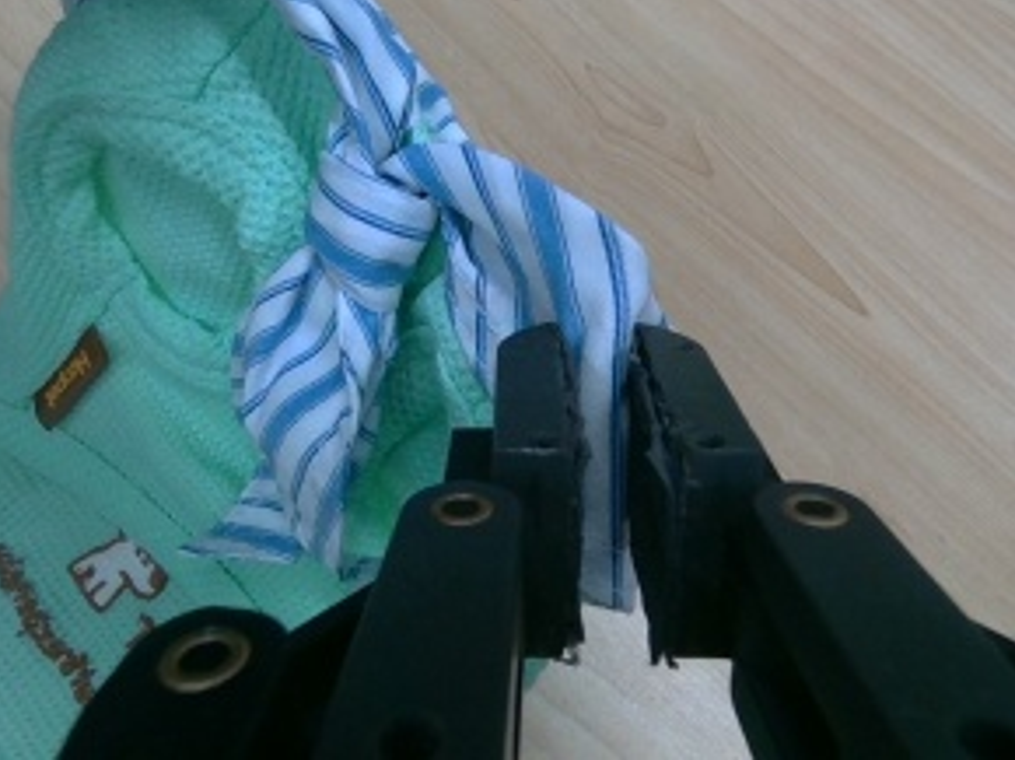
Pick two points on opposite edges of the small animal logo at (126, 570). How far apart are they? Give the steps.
Real size ≈ 1.8 cm
Edge pixels: (86, 597), (150, 555)
Size in pixels = √((150 - 86)² + (597 - 555)²) = 77 px
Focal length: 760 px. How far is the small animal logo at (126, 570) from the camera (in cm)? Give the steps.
Distance from the camera = focal length × real size / size in pixels = 760 × 1.8 / 77 = 17.8 cm
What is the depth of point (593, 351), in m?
0.09
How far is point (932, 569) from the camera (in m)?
0.23
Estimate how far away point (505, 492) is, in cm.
7.1
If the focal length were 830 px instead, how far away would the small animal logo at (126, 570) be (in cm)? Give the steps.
Distance from the camera = focal length × real size / size in pixels = 830 × 1.8 / 77 = 19.4 cm
